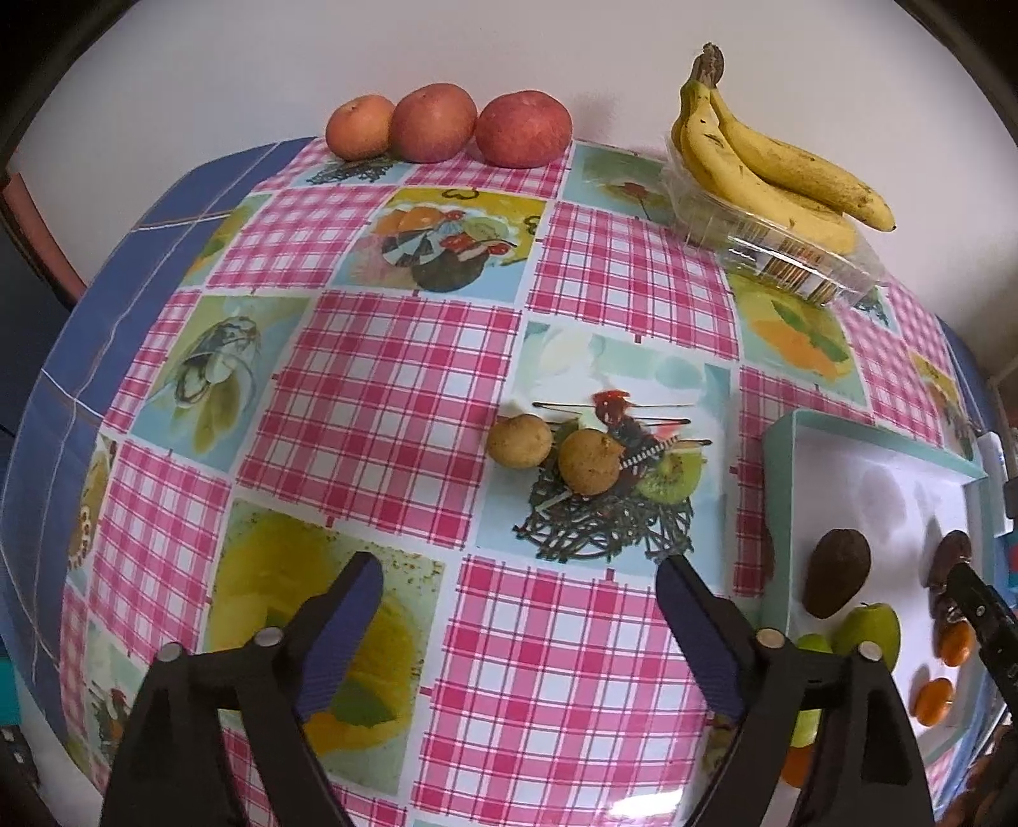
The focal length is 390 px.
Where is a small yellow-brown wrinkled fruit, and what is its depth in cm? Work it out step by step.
Location: (588, 455)
Opposite edges: (583, 495), (595, 429)
Size in the image = sqrt((595 - 583)**2 + (495 - 429)**2) = 67 px
Actual size ~ 2.7 cm
Depth = focal length * actual size / size in the image = 390 * 2.7 / 67 = 15.7 cm
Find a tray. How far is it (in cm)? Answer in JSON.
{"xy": [832, 472], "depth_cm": 17.0}
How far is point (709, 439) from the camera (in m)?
0.181
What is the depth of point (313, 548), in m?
0.155
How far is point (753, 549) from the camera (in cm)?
16.2
